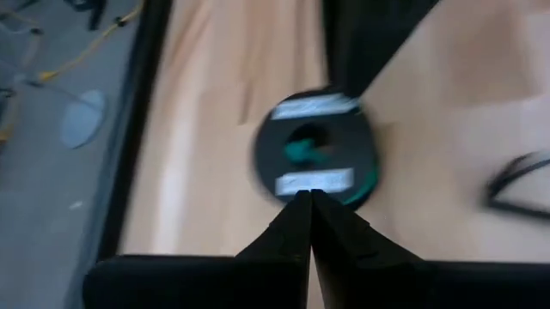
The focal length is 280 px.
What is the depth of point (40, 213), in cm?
164.5
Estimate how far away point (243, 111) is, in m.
0.212
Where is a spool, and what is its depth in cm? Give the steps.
Location: (314, 145)
Edges: (255, 141), (375, 153)
Apparent size = √((375 − 255)² + (153 − 141)²) = 121 px
True size ≈ 6.4 cm
Distance = focal length × true size ÷ apparent size = 280 × 6.4 ÷ 121 = 14.8 cm
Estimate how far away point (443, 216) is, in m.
0.139
